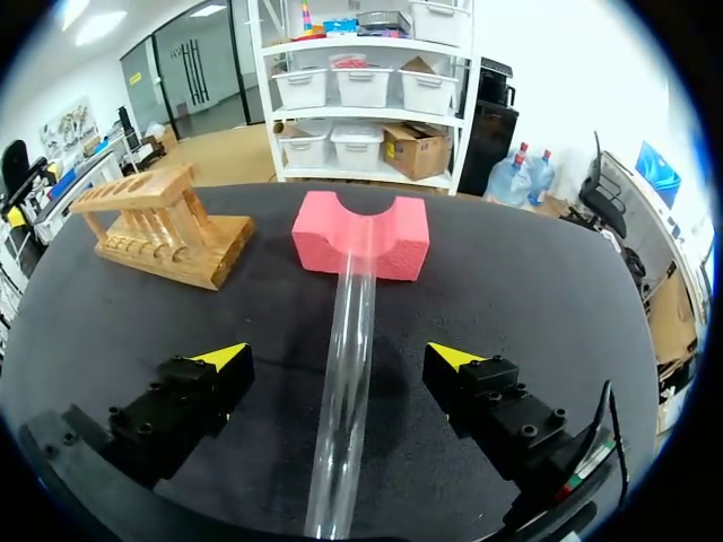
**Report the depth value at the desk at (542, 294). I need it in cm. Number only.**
14.5

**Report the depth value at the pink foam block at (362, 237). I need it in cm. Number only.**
15.1

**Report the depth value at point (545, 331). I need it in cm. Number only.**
12.4

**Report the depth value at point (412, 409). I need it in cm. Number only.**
10.5

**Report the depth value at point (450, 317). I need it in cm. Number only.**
13.9

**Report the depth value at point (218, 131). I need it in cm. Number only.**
285.9

